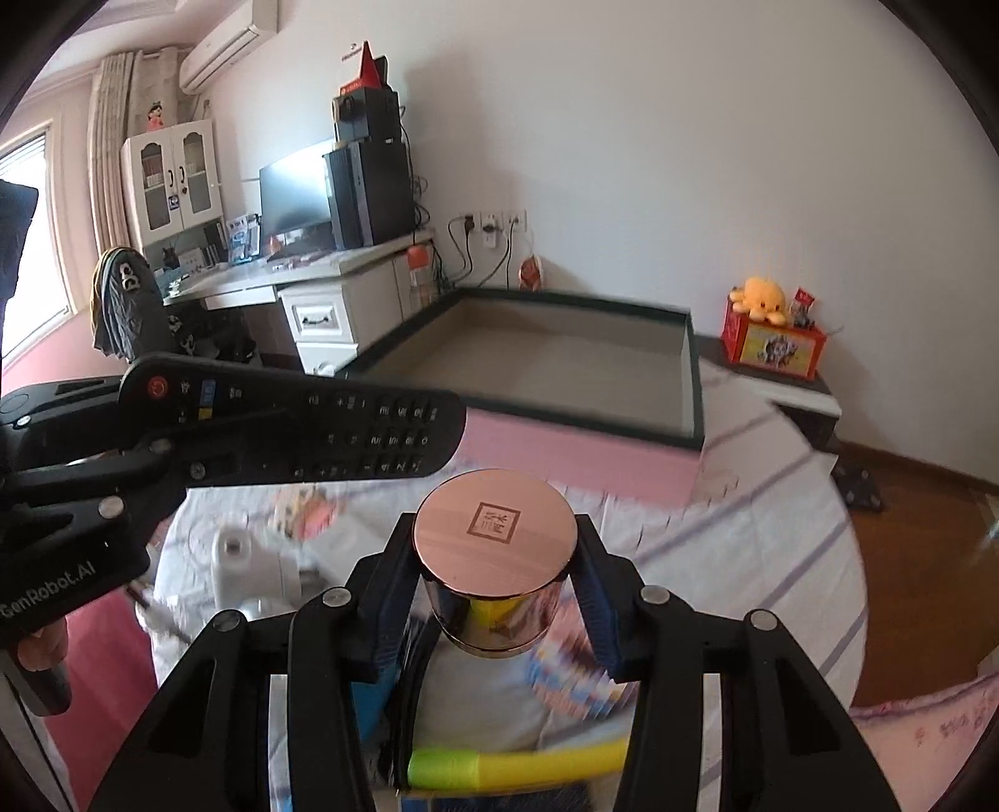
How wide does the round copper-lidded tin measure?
0.041 metres
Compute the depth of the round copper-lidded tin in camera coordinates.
0.100 metres
